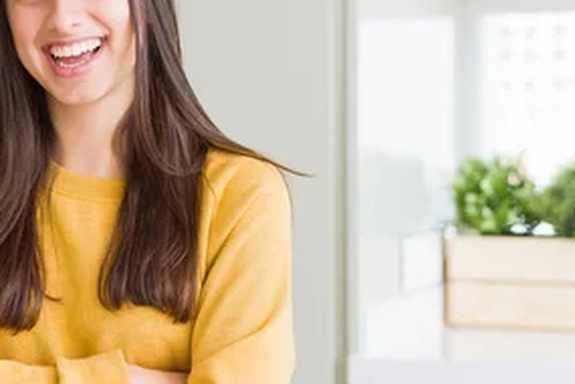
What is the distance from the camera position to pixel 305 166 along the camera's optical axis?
254 cm

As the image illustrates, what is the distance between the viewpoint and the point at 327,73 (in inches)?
99.6

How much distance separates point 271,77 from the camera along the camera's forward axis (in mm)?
2566

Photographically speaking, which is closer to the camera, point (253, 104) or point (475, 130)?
point (253, 104)

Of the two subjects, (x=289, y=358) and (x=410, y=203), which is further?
(x=410, y=203)

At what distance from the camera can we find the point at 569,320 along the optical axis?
284 cm

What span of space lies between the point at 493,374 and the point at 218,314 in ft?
3.10

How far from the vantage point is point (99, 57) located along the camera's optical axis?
5.53 ft

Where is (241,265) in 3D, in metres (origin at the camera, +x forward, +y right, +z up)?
(1.68, -0.05, -0.08)

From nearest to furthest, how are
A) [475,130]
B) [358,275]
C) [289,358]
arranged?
[289,358], [358,275], [475,130]

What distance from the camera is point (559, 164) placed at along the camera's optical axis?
3.19 metres

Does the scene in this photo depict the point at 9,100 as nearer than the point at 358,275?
Yes

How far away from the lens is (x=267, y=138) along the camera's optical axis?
2.56m

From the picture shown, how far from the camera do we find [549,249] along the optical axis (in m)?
2.86

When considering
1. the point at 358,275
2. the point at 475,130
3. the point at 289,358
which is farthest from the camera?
the point at 475,130

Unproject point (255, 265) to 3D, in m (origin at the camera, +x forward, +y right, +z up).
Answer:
(1.67, -0.04, -0.08)

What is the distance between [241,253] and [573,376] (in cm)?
95

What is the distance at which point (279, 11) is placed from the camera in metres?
2.56

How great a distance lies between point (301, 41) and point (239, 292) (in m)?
0.97

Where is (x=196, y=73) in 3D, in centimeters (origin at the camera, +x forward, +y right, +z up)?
(261, -16, 21)

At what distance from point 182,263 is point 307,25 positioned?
3.19 ft

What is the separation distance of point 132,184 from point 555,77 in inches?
67.9

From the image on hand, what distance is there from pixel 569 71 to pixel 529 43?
0.35 feet
